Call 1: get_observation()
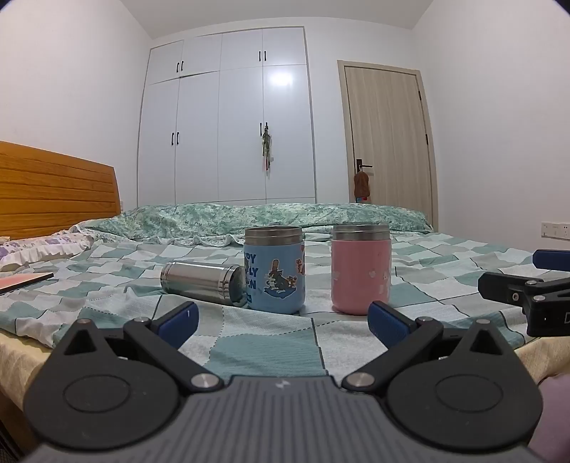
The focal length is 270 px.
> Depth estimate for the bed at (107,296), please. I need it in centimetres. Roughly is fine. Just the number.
35
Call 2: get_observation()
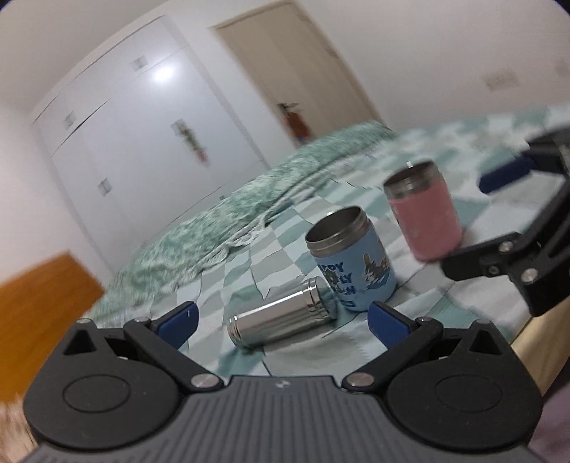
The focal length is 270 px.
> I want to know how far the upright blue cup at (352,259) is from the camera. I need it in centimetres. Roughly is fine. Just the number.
29
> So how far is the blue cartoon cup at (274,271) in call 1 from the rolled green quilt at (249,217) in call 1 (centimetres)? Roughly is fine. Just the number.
94
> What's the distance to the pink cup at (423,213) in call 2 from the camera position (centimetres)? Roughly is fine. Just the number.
29
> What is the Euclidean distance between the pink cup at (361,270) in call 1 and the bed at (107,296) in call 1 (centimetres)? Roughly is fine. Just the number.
38
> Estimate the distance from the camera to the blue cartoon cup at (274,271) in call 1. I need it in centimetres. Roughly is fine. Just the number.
33
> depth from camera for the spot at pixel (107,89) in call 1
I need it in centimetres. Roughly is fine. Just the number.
166
